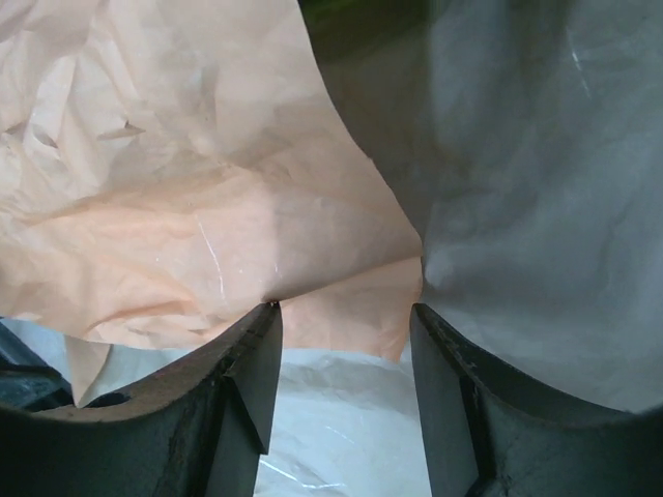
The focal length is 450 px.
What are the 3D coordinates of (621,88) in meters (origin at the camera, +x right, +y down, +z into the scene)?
(0.069, -0.038, 0.103)

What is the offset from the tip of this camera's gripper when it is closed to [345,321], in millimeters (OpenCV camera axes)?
(1, 5, 16)

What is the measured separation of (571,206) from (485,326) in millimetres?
46

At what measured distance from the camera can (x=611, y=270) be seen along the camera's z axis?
0.373 ft

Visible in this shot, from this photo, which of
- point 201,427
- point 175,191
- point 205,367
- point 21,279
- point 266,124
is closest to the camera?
point 201,427

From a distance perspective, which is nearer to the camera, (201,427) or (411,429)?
(201,427)

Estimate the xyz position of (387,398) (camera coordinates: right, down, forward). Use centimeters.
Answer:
(2.2, 5.8, 17.3)

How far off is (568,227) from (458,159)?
0.036 meters

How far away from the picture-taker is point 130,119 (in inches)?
7.13

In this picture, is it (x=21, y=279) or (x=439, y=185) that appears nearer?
(x=439, y=185)

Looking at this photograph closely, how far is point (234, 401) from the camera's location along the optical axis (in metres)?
0.091

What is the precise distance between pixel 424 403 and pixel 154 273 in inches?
5.10

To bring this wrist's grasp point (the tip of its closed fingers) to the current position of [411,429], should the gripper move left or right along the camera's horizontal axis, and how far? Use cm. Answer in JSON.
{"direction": "right", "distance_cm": 2.7}

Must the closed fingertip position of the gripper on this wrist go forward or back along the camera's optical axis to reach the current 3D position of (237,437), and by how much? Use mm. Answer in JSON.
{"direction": "back", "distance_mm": 56}

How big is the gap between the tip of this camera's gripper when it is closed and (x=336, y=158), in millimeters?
51

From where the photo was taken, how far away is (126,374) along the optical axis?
312 millimetres

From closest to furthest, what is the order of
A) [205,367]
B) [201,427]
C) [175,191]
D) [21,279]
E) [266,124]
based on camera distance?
[201,427]
[205,367]
[266,124]
[175,191]
[21,279]

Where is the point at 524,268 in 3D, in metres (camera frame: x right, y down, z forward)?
(0.056, 0.006, 0.127)

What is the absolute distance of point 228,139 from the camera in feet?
0.550

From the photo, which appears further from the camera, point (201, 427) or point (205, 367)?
point (205, 367)

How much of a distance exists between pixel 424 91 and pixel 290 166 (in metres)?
0.054

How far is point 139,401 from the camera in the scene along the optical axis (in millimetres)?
72

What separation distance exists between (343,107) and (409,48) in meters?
0.030

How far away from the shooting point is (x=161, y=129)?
17.8 cm

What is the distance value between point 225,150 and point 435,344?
109 millimetres

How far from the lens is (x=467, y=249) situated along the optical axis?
136mm

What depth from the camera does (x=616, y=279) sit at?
0.372 ft
